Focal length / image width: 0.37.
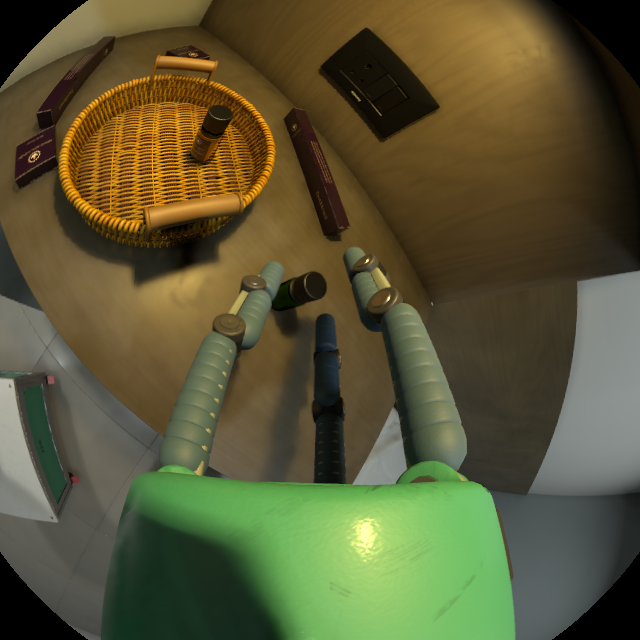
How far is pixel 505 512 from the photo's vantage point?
1.019 m

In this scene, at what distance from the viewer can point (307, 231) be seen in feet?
0.843

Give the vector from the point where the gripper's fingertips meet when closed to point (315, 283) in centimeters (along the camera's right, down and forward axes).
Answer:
(-0.2, -0.8, 1.1)

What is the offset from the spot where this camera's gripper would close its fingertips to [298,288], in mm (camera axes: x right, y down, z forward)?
(-14, -4, 10)

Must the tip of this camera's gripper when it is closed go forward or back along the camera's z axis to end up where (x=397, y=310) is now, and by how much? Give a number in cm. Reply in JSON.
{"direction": "back", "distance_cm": 8.5}

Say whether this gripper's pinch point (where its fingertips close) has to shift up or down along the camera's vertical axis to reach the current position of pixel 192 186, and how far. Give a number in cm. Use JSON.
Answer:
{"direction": "up", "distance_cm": 10.2}

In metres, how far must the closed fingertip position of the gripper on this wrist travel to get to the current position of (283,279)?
0.077

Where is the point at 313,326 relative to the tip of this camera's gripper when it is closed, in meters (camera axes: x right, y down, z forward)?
(-0.005, 0.026, 0.083)

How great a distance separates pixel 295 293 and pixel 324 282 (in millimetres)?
24

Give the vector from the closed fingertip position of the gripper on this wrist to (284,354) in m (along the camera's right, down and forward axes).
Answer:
(-0.032, 0.052, 0.058)

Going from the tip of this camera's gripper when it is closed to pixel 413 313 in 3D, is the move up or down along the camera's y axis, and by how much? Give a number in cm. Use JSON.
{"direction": "down", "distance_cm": 1.7}

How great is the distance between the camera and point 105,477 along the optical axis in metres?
0.545

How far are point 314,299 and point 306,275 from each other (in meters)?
0.019

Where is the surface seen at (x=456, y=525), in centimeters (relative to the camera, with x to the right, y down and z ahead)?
(1.8, 2.8, 2.0)

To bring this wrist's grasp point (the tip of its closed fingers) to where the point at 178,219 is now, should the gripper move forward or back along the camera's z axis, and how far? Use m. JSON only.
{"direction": "back", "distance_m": 0.050}

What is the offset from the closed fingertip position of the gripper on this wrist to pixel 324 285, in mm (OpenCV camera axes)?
(5, -7, 16)

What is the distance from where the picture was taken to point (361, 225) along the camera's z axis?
0.320 meters

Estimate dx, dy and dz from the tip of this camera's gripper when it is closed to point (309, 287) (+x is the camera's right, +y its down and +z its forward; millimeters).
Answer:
(-6, -4, 7)

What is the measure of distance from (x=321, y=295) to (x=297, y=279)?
0.074 feet

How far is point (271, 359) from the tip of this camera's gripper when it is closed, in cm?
8.6
